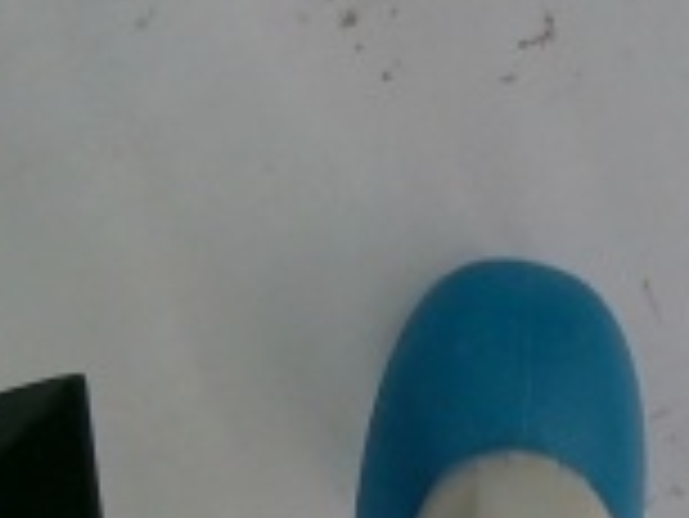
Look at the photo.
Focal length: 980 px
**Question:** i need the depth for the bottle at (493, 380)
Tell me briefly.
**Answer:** Its depth is about 6.4 inches.

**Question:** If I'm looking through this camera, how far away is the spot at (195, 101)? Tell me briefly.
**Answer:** It's roughly 13.6 inches from the lens.

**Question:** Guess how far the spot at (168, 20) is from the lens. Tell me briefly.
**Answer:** About 13.7 inches from the camera.

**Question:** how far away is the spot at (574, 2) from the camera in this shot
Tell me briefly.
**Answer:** Roughly 13.3 inches from the viewpoint.

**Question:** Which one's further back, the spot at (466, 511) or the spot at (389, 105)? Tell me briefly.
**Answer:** It's the spot at (389, 105).

